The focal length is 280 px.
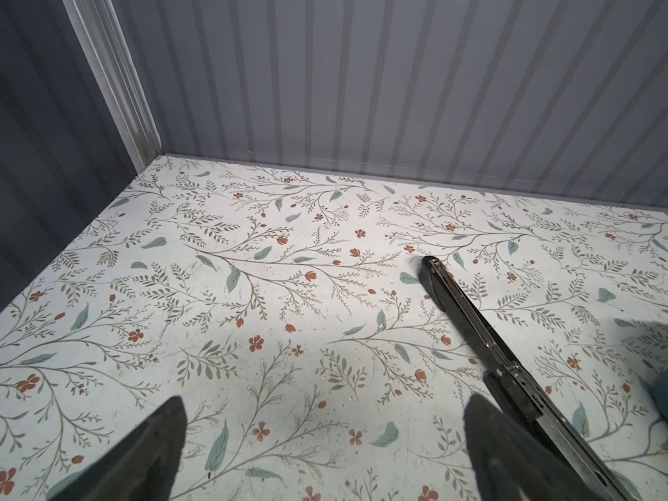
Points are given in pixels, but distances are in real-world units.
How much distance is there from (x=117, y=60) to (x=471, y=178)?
0.66 meters

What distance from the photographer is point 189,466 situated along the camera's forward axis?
0.23 metres

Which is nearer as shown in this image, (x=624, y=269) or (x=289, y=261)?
(x=289, y=261)

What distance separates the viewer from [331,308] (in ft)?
1.10

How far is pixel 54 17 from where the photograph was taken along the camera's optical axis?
14.76 inches

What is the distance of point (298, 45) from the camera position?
43.9 cm

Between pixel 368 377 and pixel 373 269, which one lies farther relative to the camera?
pixel 373 269

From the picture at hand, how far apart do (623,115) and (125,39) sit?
2.674 ft

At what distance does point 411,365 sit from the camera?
0.979ft

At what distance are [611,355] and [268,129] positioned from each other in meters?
0.58

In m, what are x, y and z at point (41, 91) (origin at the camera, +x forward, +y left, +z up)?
(0.366, 0.396, 0.201)

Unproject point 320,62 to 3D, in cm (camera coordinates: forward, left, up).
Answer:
(45.2, 2.2, 28.3)

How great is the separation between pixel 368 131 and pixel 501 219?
26.9 cm

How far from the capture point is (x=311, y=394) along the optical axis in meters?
0.27

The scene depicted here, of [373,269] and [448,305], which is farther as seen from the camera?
[373,269]

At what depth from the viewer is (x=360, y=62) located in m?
0.45

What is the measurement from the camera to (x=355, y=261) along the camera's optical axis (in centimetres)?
39.0

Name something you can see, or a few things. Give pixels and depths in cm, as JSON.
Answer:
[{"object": "black stapler", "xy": [479, 330], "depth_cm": 30.3}]
